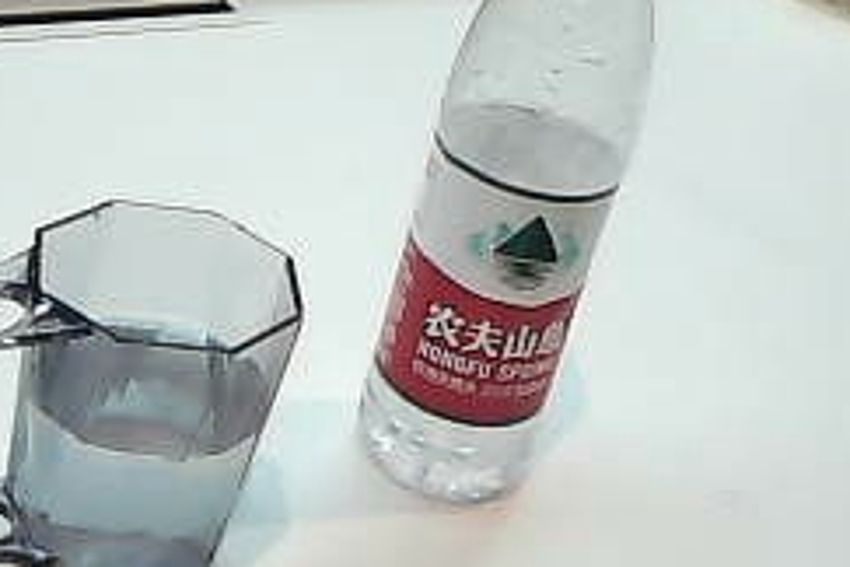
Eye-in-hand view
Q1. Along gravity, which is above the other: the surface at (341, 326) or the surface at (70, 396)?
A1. the surface at (70, 396)

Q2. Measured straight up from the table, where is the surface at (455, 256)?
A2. 3.7 inches

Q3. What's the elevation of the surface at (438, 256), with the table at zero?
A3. 3.5 inches

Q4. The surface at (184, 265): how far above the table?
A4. 3.7 inches

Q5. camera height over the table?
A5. 13.6 inches

